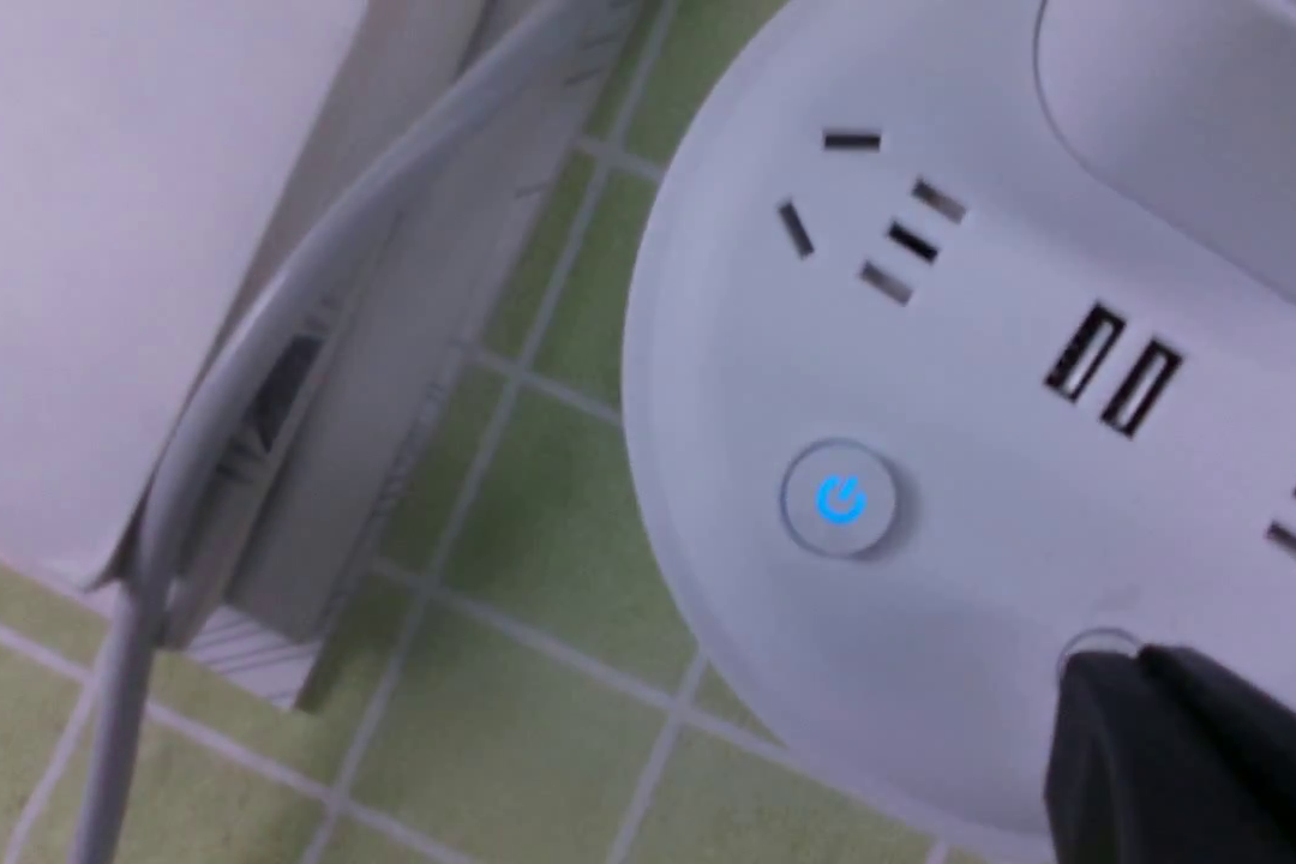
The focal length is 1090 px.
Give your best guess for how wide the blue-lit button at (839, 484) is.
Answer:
1.5 cm
